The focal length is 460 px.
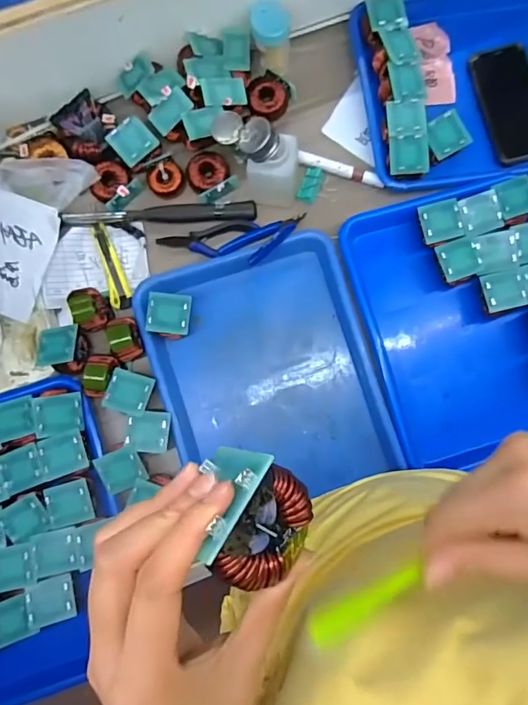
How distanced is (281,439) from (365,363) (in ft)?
0.452

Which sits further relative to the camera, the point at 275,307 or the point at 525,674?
the point at 275,307

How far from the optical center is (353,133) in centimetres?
59.1

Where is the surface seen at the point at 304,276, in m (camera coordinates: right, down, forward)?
(0.053, -0.094, 0.576)

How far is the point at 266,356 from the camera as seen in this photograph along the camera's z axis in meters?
0.579

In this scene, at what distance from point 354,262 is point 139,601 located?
1.516 ft

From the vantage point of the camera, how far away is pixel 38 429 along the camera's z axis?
525mm

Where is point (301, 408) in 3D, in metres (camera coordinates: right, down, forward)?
(0.048, 0.069, 0.560)

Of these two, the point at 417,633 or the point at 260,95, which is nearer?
the point at 417,633

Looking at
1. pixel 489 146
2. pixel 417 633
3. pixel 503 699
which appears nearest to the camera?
pixel 503 699

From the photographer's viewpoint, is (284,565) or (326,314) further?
(326,314)

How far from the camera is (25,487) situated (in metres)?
0.526

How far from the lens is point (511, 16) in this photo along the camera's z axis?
1.990ft

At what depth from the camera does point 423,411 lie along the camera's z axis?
545 millimetres

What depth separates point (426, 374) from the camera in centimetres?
55.2

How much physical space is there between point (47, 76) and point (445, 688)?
684 mm

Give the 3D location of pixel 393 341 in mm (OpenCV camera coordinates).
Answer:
(162, -13, 555)

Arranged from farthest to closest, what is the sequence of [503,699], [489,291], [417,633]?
[489,291] → [417,633] → [503,699]

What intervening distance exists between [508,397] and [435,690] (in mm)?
443

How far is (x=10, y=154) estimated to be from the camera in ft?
1.976

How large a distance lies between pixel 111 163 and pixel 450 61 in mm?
455

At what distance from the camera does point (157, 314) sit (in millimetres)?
538

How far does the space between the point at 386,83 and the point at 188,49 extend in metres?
0.242
